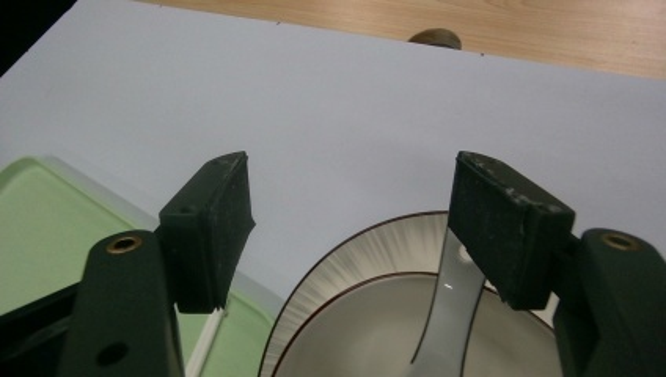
1. Is the point at (333, 148) nearer the camera than the pale spoon at (448, 307) is? True or false?
false
2. how far away is the bowl at (354, 336) from the camera in this shot
(in cm) A rough figure will do. Don't use digits.
fourteen centimetres
3. Tell me how far into the scene the point at (247, 43) sits, measured from the camera. (in cm) A rough figure will do. Don't use digits.
thirty-five centimetres
4. For this image, determine the depth of the point at (77, 93). (in cm) A rough figure will do. Don't use digits.
forty-one centimetres
5. I want to know how far the point at (247, 43) is from the bowl at (354, 336). (in cm) A rough figure will do. Don't use digits.
thirty-one centimetres
6. depth of the point at (500, 43)
(in cm) A rough figure will do. Don't use digits.
twenty-eight centimetres
7. delta depth the point at (58, 164) vs the point at (448, 151) (cm)? A rough figure will do. Don't use digits.
twelve centimetres
8. Measure how far the point at (333, 148) and the pale spoon at (448, 307) are from each other. (in cm) A rough figure will do. Don't use digits.
sixteen centimetres
